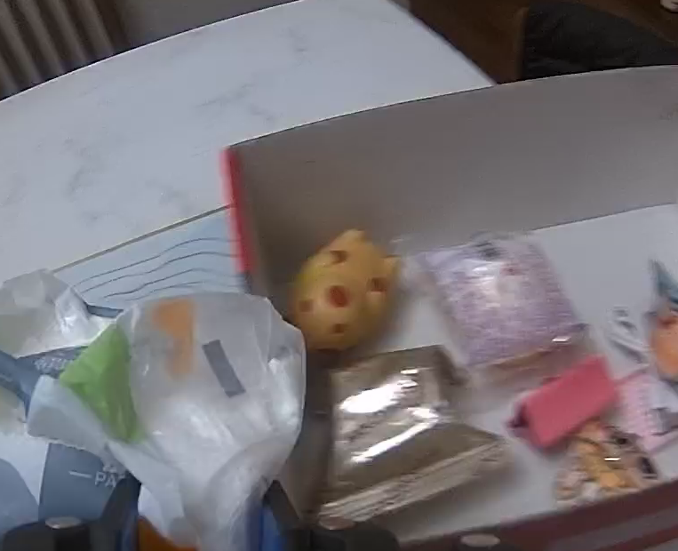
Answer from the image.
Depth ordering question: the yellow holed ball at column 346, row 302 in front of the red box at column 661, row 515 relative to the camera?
No.
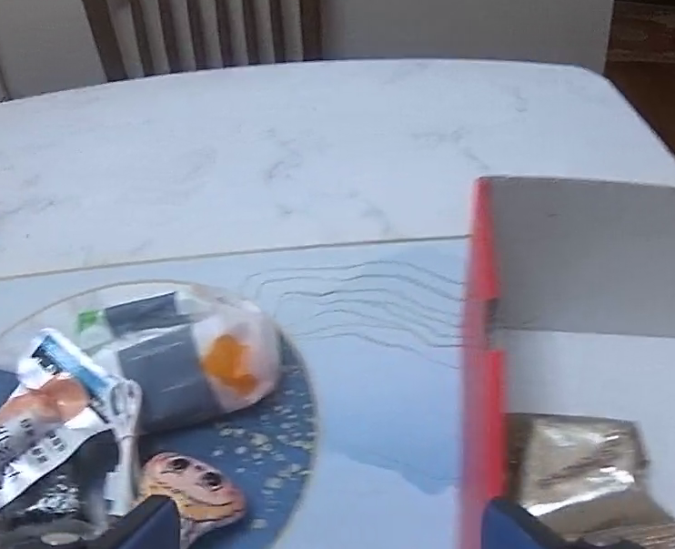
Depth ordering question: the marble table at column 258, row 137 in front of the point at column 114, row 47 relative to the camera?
Yes.
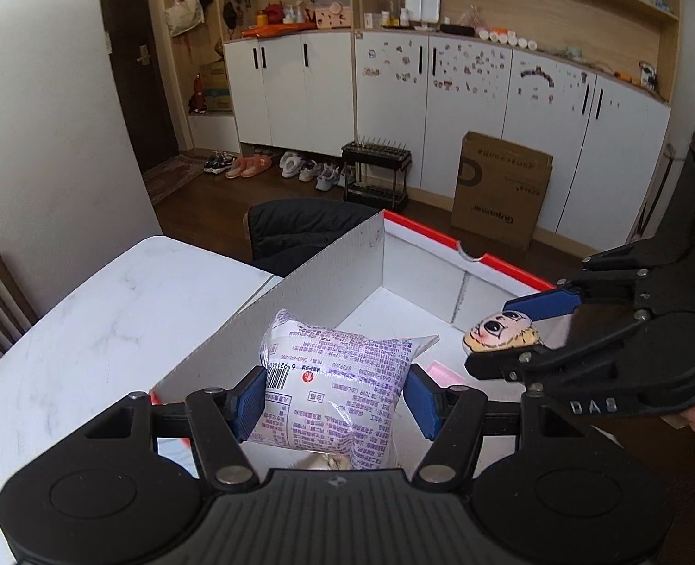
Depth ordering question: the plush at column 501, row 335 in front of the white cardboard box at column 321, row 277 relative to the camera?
Yes.
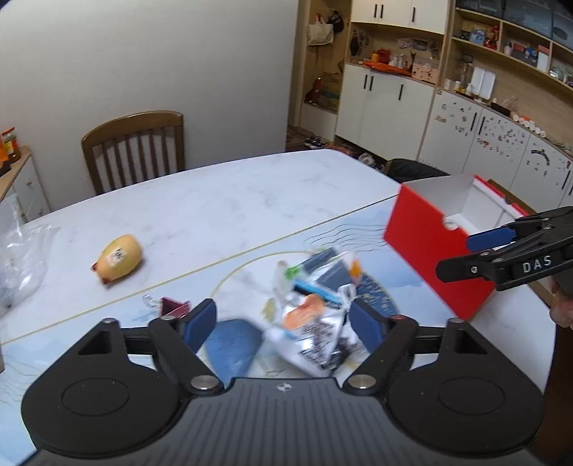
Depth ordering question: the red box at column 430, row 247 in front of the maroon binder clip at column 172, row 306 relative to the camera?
No.
